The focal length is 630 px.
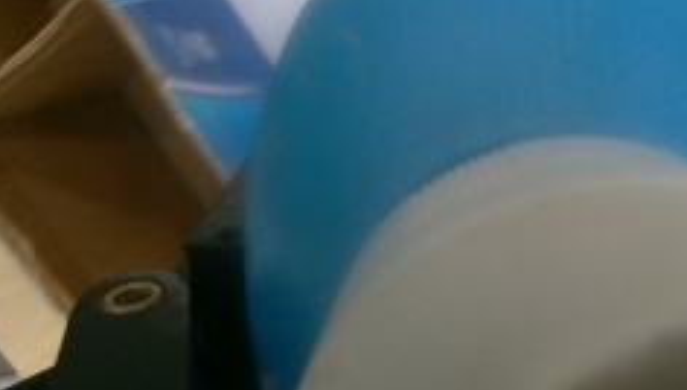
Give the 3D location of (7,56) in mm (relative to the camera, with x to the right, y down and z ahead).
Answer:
(-174, -73, 348)

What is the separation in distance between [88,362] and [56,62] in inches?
9.54

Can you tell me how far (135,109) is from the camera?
16.58 inches

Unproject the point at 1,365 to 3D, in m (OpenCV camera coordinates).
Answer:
(-0.645, 0.322, 1.307)

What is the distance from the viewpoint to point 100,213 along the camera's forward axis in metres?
0.340

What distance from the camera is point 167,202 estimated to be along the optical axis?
396 mm

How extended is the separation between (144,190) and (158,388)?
1.070 ft

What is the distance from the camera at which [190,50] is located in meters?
0.295

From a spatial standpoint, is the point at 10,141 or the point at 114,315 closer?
the point at 114,315

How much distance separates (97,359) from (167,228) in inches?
12.24

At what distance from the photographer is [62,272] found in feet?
0.966

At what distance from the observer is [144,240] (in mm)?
358

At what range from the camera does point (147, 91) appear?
0.417 m

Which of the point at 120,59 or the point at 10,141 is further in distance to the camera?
the point at 120,59

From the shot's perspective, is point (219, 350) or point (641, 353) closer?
point (641, 353)

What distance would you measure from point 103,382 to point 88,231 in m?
0.267

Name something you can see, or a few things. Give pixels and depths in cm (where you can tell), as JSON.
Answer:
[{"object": "bottle", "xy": [531, 71]}, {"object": "box", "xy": [21, 71], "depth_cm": 26.9}]

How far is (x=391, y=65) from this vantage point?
8.0cm
